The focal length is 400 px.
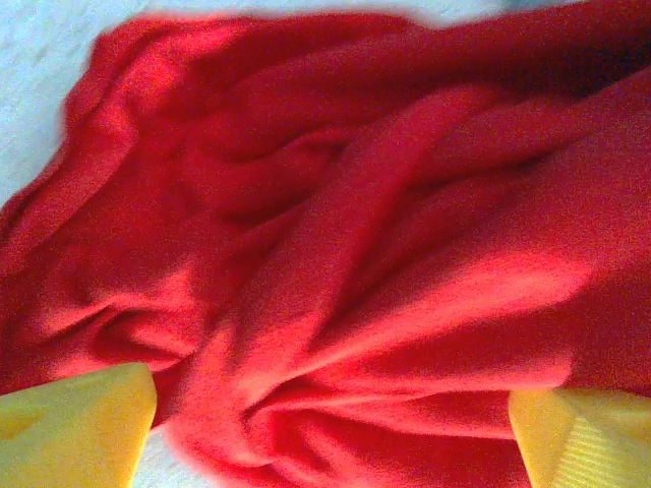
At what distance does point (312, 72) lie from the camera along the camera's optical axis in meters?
0.154

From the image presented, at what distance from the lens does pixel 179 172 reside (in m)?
0.184

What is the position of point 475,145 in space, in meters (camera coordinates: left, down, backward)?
(-0.036, -0.024, -0.096)

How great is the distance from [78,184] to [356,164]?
129mm

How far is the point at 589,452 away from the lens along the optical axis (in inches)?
2.60

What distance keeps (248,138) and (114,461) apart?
0.435ft

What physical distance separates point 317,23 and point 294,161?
6.5 centimetres

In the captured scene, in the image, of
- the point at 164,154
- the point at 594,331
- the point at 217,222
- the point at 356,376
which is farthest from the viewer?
the point at 164,154

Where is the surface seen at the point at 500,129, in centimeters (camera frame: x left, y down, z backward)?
(-4.2, -2.7, -9.4)

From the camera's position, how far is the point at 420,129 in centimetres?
10.3

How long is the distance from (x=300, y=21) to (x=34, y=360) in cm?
17.6

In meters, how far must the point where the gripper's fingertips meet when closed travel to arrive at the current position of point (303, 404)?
0.017

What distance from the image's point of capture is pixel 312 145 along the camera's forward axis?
0.154 m

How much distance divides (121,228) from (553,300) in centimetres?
16.7

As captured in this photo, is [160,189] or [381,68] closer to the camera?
[381,68]

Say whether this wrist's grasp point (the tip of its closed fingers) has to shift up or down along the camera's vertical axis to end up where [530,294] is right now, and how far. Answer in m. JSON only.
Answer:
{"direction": "up", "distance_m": 0.024}

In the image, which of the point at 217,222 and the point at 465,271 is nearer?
the point at 465,271

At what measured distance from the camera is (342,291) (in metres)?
0.096

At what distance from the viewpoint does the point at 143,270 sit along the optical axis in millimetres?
154

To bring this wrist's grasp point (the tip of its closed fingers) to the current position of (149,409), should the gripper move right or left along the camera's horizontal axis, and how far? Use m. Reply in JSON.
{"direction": "left", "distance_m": 0.043}

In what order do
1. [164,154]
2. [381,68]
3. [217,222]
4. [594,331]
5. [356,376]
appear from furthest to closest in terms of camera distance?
[164,154] > [217,222] > [381,68] > [356,376] > [594,331]

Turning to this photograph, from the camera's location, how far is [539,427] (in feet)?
0.266

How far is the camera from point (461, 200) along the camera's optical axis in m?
0.091

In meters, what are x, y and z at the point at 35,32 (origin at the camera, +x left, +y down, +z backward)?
(0.139, -0.101, -0.188)

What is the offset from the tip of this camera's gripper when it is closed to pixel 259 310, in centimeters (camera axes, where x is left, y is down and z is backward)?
(1.8, -1.7, -0.6)

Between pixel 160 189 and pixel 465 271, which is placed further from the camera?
pixel 160 189
